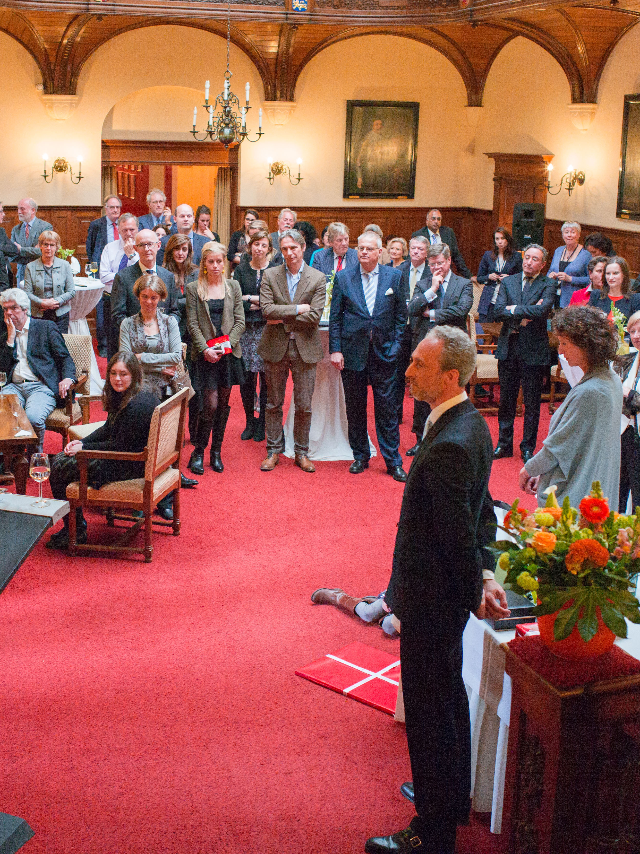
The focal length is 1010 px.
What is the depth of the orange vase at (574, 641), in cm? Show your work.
Endpoints: (539, 635), (615, 635)
Real size ≈ 19.7 cm
Size in pixels = 615 − 539 = 76 px
Distance from the camera = focal length × real size ÷ size in pixels = 1010 × 19.7 ÷ 76 = 261.8 cm
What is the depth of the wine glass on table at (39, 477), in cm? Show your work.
Endpoints: (39, 452), (39, 507)
Real size ≈ 27.7 cm
Size in pixels = 507 − 452 = 55 px
Distance from the camera = focal length × real size ÷ size in pixels = 1010 × 27.7 ÷ 55 = 508.7 cm
